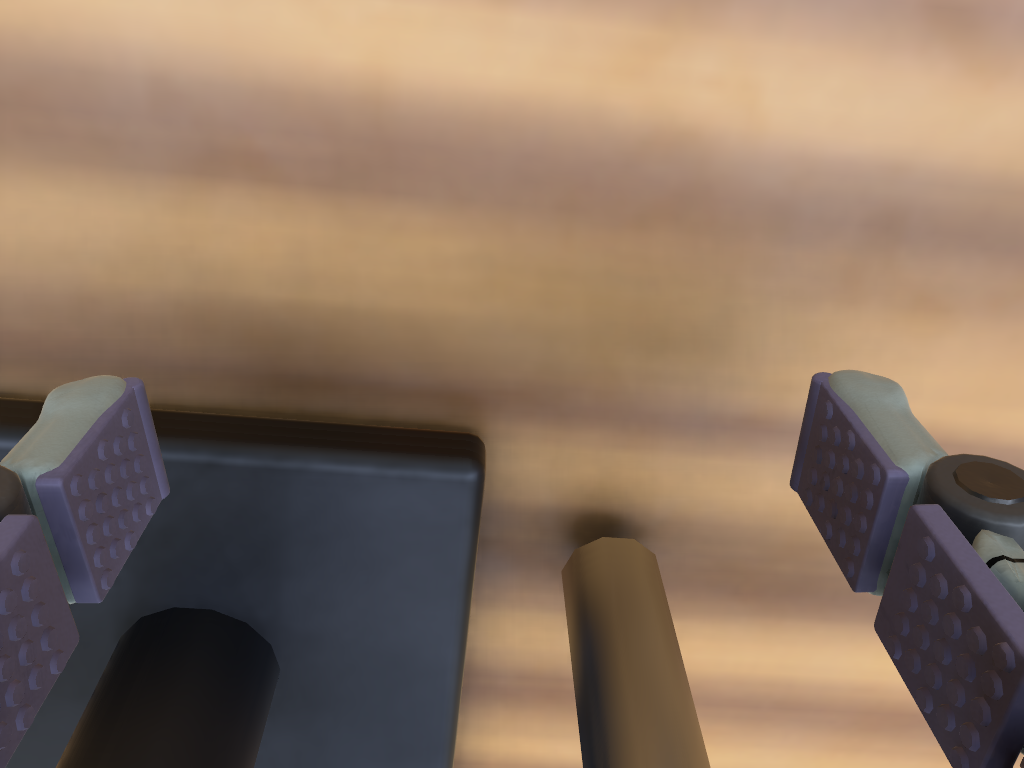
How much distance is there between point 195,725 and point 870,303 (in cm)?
15.4

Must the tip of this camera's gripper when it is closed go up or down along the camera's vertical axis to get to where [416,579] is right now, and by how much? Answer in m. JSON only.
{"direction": "down", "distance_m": 0.034}

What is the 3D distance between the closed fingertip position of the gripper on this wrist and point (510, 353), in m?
0.032

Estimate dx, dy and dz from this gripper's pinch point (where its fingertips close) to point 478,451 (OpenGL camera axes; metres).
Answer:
(-0.002, -0.006, -0.030)

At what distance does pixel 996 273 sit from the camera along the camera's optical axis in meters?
0.162

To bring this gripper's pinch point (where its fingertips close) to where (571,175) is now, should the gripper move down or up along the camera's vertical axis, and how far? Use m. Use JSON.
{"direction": "up", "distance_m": 0.045}

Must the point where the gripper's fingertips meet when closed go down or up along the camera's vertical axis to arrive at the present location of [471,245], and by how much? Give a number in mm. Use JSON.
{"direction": "up", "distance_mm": 33}

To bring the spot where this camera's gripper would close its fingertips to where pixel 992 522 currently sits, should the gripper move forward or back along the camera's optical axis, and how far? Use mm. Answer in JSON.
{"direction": "back", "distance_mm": 38}

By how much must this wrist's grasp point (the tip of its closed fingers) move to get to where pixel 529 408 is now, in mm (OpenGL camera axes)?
(9, 2, -35)

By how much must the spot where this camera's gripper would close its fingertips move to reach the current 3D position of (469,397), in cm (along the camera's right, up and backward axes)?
(-0.4, 0.5, -3.3)

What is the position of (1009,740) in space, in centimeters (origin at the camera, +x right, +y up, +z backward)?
(5.3, -3.8, -8.9)

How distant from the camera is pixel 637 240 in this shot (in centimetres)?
15.7

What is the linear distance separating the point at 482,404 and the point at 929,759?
0.173 meters

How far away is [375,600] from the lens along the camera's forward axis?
18.1cm

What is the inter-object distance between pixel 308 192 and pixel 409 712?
0.123 meters

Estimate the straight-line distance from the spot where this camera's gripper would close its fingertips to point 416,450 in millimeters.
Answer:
31

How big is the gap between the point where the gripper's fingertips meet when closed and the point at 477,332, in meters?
0.032

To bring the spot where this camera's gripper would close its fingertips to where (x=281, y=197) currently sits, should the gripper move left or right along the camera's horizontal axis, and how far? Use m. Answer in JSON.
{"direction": "left", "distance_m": 0.037}

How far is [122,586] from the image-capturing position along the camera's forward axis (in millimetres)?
177

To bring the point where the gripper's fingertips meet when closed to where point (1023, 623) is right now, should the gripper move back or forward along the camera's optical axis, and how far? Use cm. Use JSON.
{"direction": "back", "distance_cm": 5.2}
